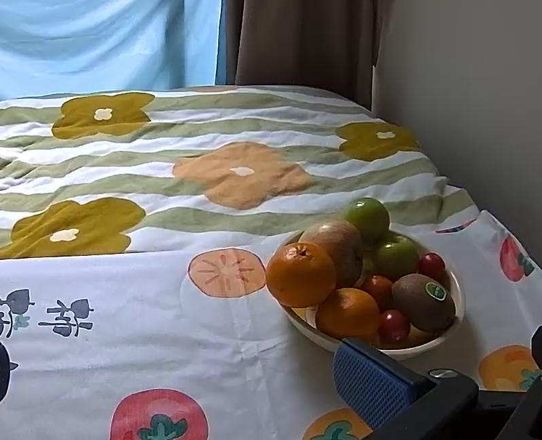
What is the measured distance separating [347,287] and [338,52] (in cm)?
138.4

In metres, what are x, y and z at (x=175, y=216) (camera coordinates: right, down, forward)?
(-0.176, -0.006, 0.919)

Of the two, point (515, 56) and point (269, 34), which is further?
point (269, 34)

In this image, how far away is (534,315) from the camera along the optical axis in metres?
0.495

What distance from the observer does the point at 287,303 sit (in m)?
0.432

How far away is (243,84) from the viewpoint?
1680 millimetres

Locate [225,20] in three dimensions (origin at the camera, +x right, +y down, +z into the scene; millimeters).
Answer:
(-135, -673, 1613)

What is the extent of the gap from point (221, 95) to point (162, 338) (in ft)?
3.541

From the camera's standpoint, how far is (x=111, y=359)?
415 millimetres

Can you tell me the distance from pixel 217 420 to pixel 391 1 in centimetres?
148.7

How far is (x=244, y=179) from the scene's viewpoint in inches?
42.06

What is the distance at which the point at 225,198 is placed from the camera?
1.000m

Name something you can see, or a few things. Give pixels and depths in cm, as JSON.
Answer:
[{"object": "bowl", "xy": [447, 333], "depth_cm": 43.3}]

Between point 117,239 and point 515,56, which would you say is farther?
point 515,56

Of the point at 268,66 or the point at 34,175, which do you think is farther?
the point at 268,66

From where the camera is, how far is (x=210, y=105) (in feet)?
4.441

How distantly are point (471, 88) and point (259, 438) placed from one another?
114.8cm

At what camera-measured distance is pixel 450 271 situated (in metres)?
0.513
